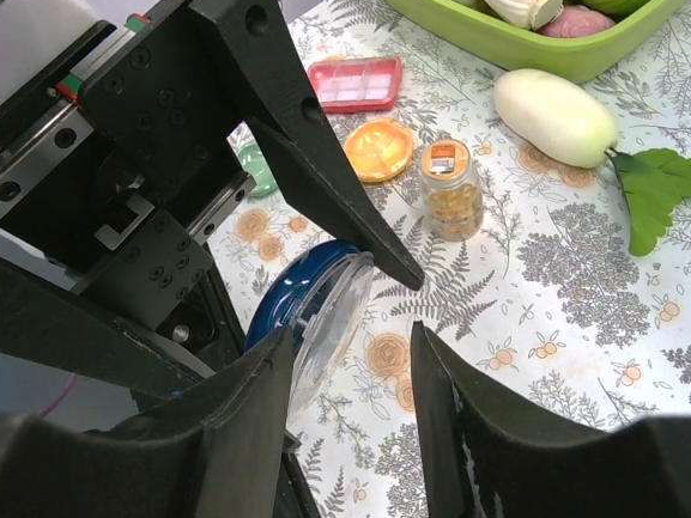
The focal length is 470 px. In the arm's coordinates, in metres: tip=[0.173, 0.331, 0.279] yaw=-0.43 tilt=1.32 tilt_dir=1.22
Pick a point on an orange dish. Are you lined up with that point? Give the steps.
Orange dish: at (377, 148)
Where the gripper would land if it went straight down: (454, 431)
Error right in the picture ≈ -0.053 m
Error up in the picture ≈ 0.281 m
Picture right, in the arm's axes = (cos(yaw), sin(yaw)) = (cos(-0.43), sin(-0.43)) = (0.909, -0.417)
Picture up, in the arm's axes = (-sin(yaw), cos(yaw)) = (0.417, 0.909)
Move = error right × picture right + error up × picture up = -0.053 × (0.909, -0.417) + 0.281 × (0.417, 0.909) = (0.069, 0.278) m
Goal = tip + move = (0.173, 0.331) + (0.069, 0.278) = (0.242, 0.609) m
Distance to move = √(0.069² + 0.278²) = 0.286 m
Lined up (within 0.02 m)? 0.286 ≥ 0.02, so no
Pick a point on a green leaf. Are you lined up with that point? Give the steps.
Green leaf: at (667, 188)
Where the gripper would land if it went straight down: (454, 431)
Error right in the picture ≈ 0.186 m
Error up in the picture ≈ 0.173 m
Picture right, in the arm's axes = (cos(yaw), sin(yaw)) = (cos(-0.43), sin(-0.43)) = (0.909, -0.417)
Picture up, in the arm's axes = (-sin(yaw), cos(yaw)) = (0.417, 0.909)
Move = error right × picture right + error up × picture up = 0.186 × (0.909, -0.417) + 0.173 × (0.417, 0.909) = (0.241, 0.080) m
Goal = tip + move = (0.173, 0.331) + (0.241, 0.080) = (0.414, 0.411) m
Distance to move = √(0.241² + 0.080²) = 0.254 m
Lined up (within 0.02 m)? 0.254 ≥ 0.02, so no
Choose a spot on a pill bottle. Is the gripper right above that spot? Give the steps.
Pill bottle: at (452, 190)
Where the gripper would land if it went straight down: (454, 431)
Error right in the picture ≈ 0.023 m
Error up in the picture ≈ 0.171 m
Picture right, in the arm's axes = (cos(yaw), sin(yaw)) = (cos(-0.43), sin(-0.43)) = (0.909, -0.417)
Picture up, in the arm's axes = (-sin(yaw), cos(yaw)) = (0.417, 0.909)
Move = error right × picture right + error up × picture up = 0.023 × (0.909, -0.417) + 0.171 × (0.417, 0.909) = (0.092, 0.146) m
Goal = tip + move = (0.173, 0.331) + (0.092, 0.146) = (0.265, 0.477) m
Distance to move = √(0.092² + 0.146²) = 0.173 m
Lined up (within 0.02 m)? 0.173 ≥ 0.02, so no
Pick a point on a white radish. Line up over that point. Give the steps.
White radish: at (556, 114)
Where the gripper would land if it went straight down: (454, 431)
Error right in the picture ≈ 0.114 m
Error up in the picture ≈ 0.250 m
Picture right, in the arm's axes = (cos(yaw), sin(yaw)) = (cos(-0.43), sin(-0.43)) = (0.909, -0.417)
Picture up, in the arm's axes = (-sin(yaw), cos(yaw)) = (0.417, 0.909)
Move = error right × picture right + error up × picture up = 0.114 × (0.909, -0.417) + 0.250 × (0.417, 0.909) = (0.208, 0.180) m
Goal = tip + move = (0.173, 0.331) + (0.208, 0.180) = (0.381, 0.511) m
Distance to move = √(0.208² + 0.180²) = 0.275 m
Lined up before moving (within 0.02 m)? 0.275 ≥ 0.02, so no
